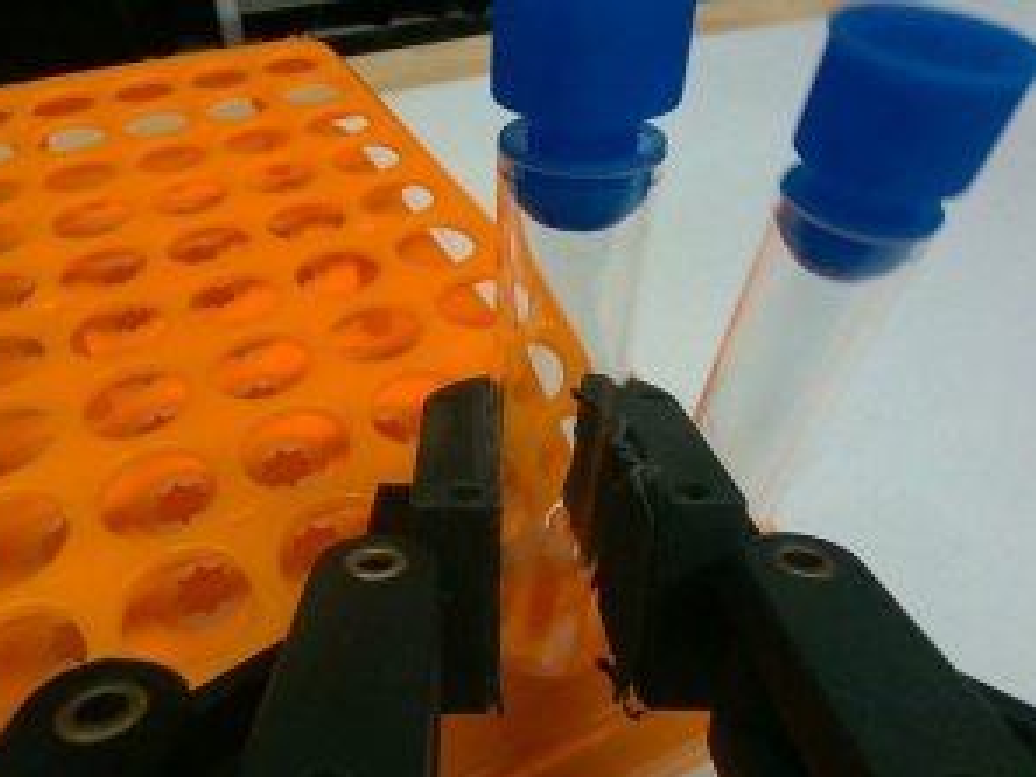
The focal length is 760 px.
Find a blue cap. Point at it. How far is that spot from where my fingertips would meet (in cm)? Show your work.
Where the fingertips would meet: at (537, 471), depth ≈ 11.4 cm
Blue cap: at (929, 71), depth ≈ 5.6 cm
Forward = object depth − fingertip depth = 5.6 − 11.4 = -5.8 cm
Right of the fingertips ≈ 2.4 cm
Down from the fingertips ≈ -3.3 cm
Distance = √(forward² + right² + down²) = √((-5.8)² + 2.4² + (-3.3)²) = 7.1 cm
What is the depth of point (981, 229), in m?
0.26
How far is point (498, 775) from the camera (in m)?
0.09
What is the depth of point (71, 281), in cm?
16.3
